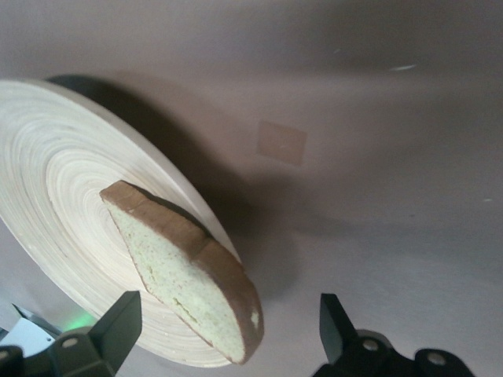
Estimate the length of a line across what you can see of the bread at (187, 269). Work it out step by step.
Real size ≈ 15.4 cm
Opposite edges: (100, 193), (262, 335)
Size in the image = sqrt((262 - 100)^2 + (335 - 193)^2) = 215 px
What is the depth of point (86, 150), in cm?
23.4
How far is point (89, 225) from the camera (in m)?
0.312
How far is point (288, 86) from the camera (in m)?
0.161
